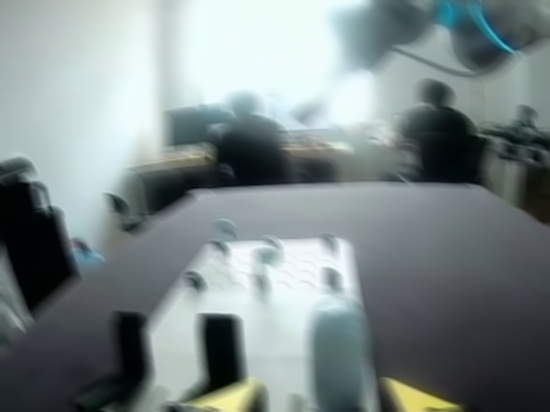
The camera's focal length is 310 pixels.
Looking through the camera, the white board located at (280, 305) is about 22.6 centimeters away.
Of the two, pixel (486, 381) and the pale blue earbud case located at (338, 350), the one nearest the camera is the pale blue earbud case located at (338, 350).
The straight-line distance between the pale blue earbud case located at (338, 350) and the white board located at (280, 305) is 12.3 centimeters.
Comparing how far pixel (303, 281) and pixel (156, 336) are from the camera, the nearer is pixel (156, 336).
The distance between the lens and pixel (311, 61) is 249.3 centimeters.
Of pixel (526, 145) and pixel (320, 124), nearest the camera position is pixel (526, 145).
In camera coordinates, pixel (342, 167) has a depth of 235.2 centimeters.
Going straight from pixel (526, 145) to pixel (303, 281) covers 202.2 centimeters.
